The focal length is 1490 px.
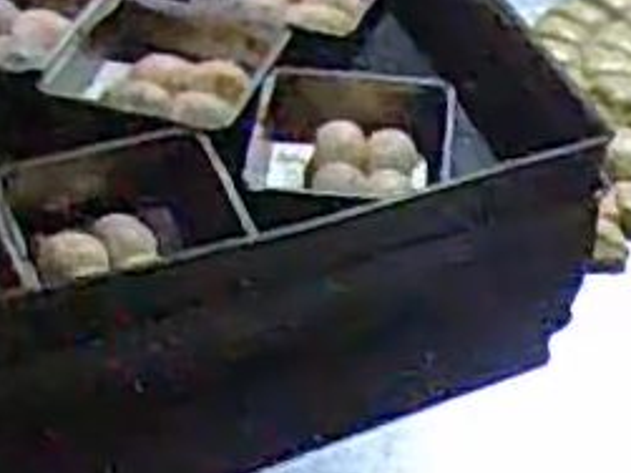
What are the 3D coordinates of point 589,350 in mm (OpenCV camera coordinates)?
(155, 65, 831)

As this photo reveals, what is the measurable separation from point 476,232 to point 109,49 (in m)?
0.28

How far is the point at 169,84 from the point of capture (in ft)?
2.96

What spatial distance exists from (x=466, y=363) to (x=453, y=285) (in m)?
0.05

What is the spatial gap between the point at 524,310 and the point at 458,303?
39mm

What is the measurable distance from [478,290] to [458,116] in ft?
0.49

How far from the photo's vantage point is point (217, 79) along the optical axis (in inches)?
35.74

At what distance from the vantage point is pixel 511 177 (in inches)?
31.21

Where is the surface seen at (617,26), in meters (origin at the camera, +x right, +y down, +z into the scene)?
(0.218, -0.152, 1.058)

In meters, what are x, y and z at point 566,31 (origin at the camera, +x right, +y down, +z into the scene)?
(0.180, -0.147, 1.051)

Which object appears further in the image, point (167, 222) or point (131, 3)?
point (131, 3)

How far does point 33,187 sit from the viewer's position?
0.84 metres

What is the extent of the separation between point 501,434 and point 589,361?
70 millimetres

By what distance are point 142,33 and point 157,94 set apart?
0.07m

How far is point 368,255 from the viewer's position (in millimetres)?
793

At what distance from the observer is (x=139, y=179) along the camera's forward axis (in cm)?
83.5

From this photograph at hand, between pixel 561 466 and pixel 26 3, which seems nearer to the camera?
pixel 561 466

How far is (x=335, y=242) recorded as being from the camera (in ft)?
2.58

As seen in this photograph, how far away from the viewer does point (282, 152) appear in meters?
0.90

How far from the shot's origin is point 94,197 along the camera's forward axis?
840 mm
